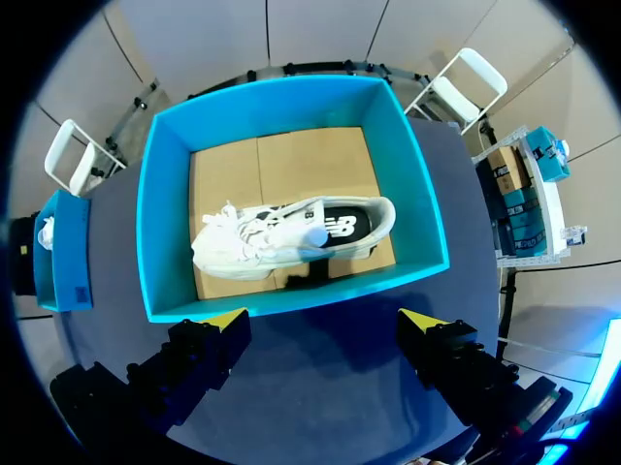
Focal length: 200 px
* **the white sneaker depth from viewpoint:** 23.9 cm
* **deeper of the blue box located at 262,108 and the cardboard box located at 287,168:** The cardboard box
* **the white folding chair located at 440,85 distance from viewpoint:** 93.9 cm
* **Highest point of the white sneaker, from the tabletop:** 12.5 cm
